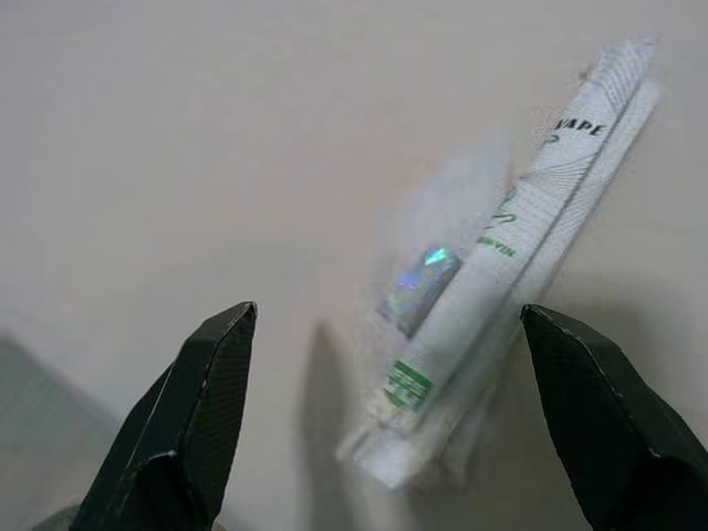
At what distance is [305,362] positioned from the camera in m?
0.14

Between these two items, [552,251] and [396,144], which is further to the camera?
[396,144]

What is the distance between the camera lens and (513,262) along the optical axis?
122 mm

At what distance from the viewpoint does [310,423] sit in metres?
0.13

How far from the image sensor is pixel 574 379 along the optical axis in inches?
3.26

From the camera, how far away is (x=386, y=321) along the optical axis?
0.432 feet

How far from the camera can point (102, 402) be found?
0.596 feet

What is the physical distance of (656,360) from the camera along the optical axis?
0.340 feet

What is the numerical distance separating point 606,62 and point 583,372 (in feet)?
0.35

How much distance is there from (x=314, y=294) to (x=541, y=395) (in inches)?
3.06

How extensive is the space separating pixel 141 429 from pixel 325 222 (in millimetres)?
102

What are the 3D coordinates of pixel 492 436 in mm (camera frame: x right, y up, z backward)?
(34, -43, -111)

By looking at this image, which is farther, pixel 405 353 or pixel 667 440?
pixel 405 353

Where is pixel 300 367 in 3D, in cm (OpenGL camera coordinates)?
(-1.7, -3.4, -14.1)

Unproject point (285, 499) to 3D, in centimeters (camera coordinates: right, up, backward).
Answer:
(-2.0, -6.8, -12.8)

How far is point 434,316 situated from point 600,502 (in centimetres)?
5.7

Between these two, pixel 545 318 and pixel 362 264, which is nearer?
pixel 545 318

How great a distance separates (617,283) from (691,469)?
0.06 metres

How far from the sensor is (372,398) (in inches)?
4.93

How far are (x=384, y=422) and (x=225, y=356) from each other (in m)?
0.06

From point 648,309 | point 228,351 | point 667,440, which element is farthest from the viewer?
point 648,309

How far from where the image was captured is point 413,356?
121 millimetres

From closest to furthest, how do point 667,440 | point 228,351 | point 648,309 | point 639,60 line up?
point 667,440 → point 228,351 → point 648,309 → point 639,60
